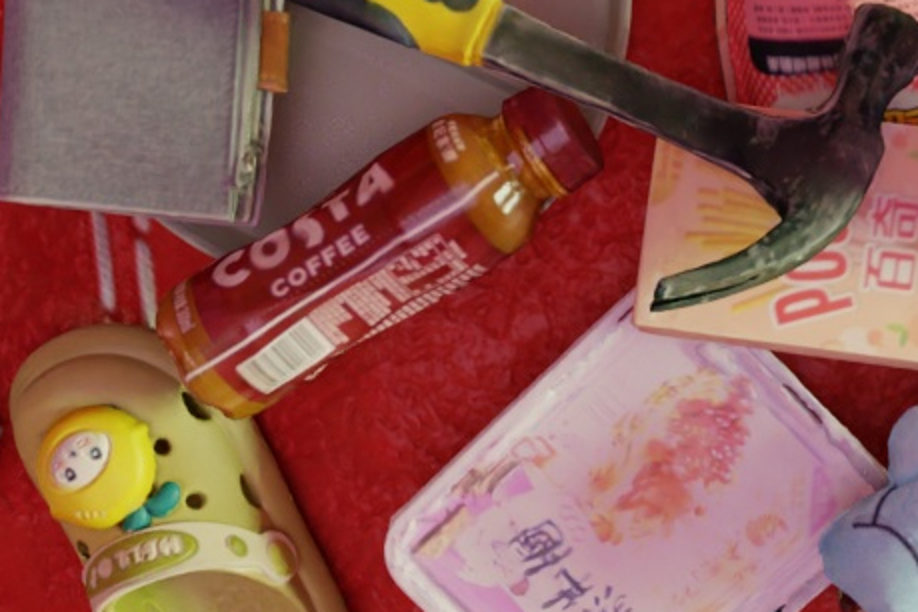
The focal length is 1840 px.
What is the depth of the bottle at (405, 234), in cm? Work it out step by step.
Opposite edges: (181, 380), (586, 117)
Real size ≈ 18.0 cm
Size in the image = √((586 - 181)² + (380 - 117)²) = 483 px
Depth = focal length · real size / size in the image = 1840 · 18.0 / 483 = 68.6 cm
